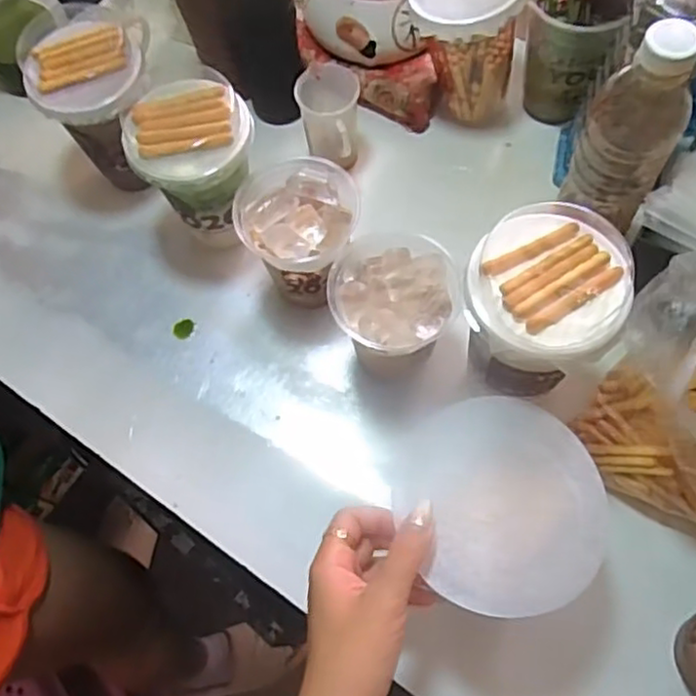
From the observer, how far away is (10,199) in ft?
2.022

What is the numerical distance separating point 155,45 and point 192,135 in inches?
10.31

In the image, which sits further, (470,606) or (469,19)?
(469,19)

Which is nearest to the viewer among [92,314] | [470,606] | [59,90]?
[470,606]

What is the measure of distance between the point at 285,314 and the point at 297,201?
101 mm

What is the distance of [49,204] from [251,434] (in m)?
0.291

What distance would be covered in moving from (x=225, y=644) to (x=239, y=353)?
2.494 ft

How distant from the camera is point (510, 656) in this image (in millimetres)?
449

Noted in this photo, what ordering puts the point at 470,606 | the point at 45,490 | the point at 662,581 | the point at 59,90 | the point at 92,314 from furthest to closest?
the point at 45,490
the point at 92,314
the point at 59,90
the point at 662,581
the point at 470,606

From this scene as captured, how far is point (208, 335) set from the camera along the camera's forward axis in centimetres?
55.4

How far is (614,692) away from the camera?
17.45 inches

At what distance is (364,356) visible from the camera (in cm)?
53.0

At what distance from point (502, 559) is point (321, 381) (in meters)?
0.215

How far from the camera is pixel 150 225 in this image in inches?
23.57

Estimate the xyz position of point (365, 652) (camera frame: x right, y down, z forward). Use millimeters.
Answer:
(8, 151, 333)

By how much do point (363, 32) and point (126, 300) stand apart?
0.314 metres

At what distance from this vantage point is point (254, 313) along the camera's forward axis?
55.8cm

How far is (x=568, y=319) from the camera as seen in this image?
37.5 centimetres

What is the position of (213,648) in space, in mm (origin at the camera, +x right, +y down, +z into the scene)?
(-220, 495, 1103)

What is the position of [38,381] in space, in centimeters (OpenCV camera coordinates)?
(-24.7, 2.7, 53.6)

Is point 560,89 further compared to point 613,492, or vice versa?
point 560,89

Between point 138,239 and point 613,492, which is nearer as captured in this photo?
point 613,492

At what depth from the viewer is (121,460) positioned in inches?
20.57
